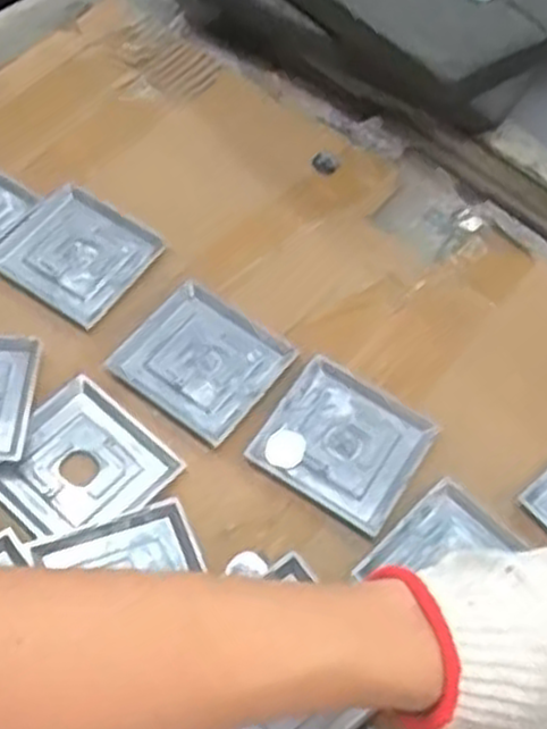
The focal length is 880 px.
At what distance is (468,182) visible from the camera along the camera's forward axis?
2.182 ft

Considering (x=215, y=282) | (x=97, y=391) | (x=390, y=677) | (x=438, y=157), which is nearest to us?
(x=390, y=677)

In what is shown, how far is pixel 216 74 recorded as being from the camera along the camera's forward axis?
69.7cm

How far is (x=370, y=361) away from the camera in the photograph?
572mm

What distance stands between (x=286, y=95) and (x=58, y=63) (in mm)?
179

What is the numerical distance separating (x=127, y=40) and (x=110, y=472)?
375 millimetres

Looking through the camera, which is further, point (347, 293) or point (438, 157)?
point (438, 157)

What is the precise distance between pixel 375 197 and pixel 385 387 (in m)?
0.163

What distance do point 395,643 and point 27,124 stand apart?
0.474 metres

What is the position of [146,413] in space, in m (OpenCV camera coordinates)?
(-0.078, 0.030, 0.532)

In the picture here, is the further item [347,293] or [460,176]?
[460,176]

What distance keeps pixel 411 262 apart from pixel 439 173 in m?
0.089

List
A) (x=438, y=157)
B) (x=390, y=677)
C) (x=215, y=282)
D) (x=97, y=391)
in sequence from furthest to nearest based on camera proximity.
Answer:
(x=438, y=157), (x=215, y=282), (x=97, y=391), (x=390, y=677)

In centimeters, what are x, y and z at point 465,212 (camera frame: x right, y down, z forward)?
(14.0, -11.0, 65.7)

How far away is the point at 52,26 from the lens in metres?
0.693

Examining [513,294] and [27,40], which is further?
[27,40]

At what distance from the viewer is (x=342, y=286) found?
605mm

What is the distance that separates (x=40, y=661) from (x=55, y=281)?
35.5 centimetres

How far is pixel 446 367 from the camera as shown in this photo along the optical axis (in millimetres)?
576

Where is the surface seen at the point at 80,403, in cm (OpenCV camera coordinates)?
(-11.8, 2.4, 52.5)

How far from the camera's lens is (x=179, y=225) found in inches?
24.13

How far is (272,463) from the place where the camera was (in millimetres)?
523

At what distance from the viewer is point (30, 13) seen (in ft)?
2.301
